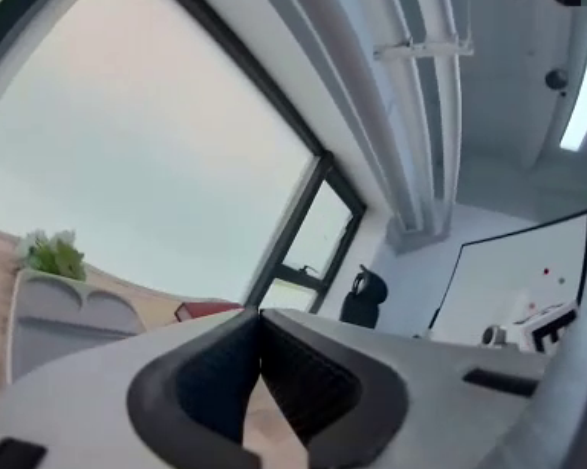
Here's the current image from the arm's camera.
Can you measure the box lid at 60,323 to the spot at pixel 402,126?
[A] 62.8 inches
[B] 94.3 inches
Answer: A
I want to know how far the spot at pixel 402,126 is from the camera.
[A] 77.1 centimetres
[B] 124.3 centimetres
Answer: B
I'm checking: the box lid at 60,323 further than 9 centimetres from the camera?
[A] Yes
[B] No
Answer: A
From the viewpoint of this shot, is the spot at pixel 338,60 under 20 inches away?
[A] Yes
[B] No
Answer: B
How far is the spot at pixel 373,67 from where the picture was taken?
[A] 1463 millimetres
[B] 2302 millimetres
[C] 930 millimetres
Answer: C
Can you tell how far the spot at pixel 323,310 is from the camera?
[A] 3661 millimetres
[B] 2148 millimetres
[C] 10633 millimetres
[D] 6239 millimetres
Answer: B
